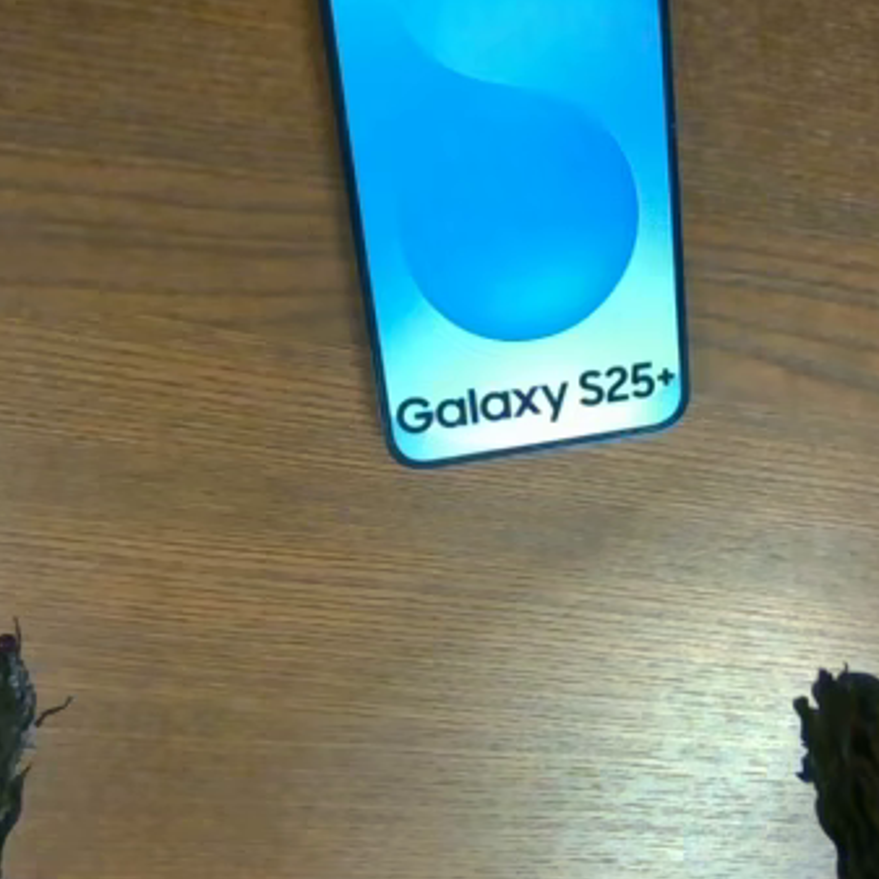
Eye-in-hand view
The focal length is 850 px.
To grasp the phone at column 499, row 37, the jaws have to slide right.
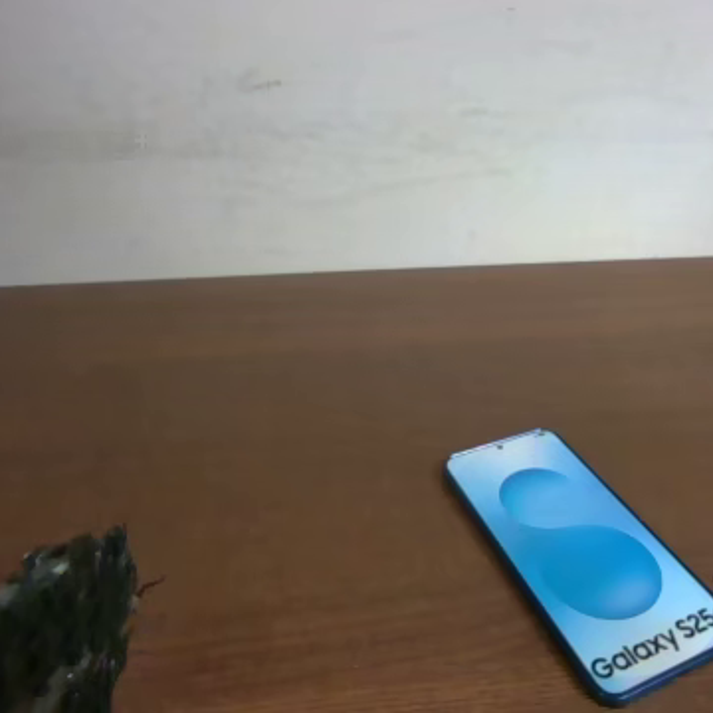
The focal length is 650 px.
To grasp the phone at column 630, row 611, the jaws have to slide right.
